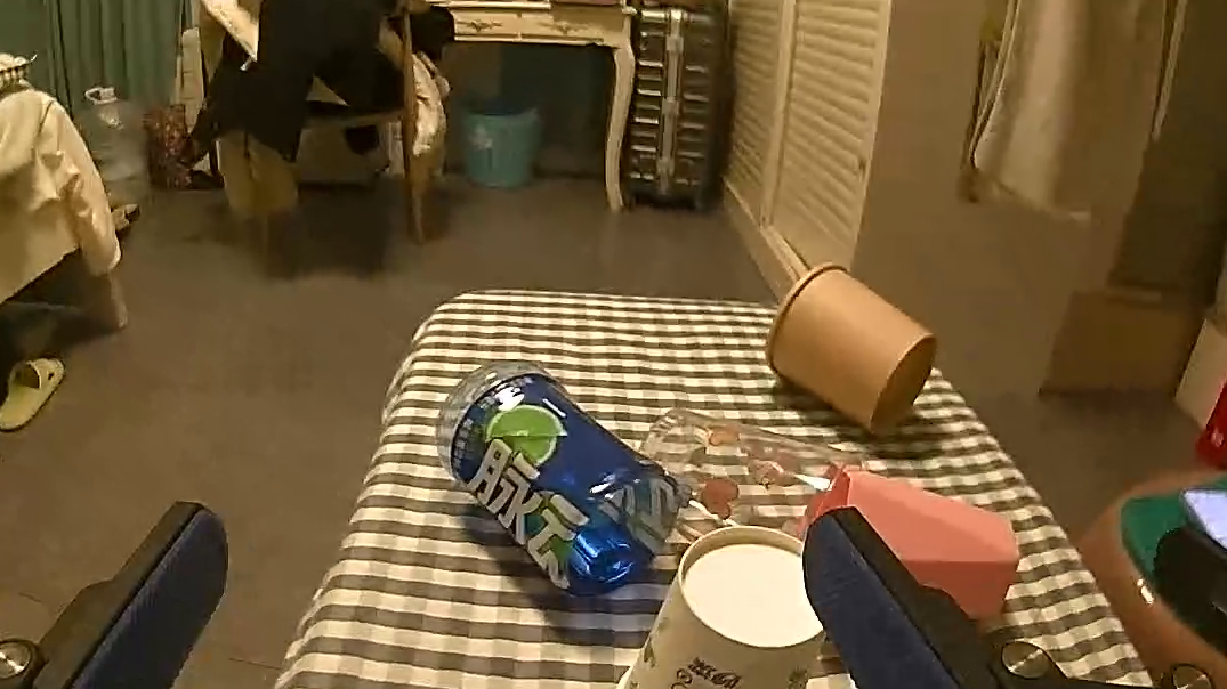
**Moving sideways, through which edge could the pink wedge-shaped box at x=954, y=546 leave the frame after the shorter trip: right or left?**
right

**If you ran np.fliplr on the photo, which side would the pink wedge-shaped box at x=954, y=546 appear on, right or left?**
left

